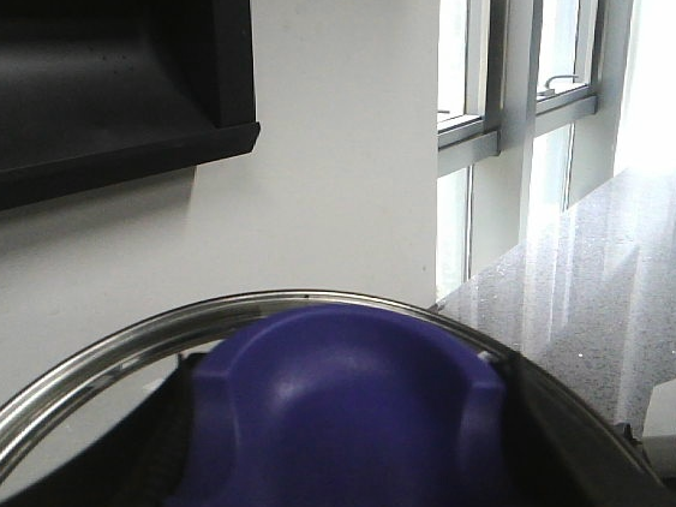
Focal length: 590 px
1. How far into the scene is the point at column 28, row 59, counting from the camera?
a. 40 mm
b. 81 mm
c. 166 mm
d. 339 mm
d.
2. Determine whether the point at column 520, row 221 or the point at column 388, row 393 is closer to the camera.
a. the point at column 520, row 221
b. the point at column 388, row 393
b.
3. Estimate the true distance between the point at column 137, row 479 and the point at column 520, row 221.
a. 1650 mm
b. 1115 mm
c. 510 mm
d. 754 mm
a.
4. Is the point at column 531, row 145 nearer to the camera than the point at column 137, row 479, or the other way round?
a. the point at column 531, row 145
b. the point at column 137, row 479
b.
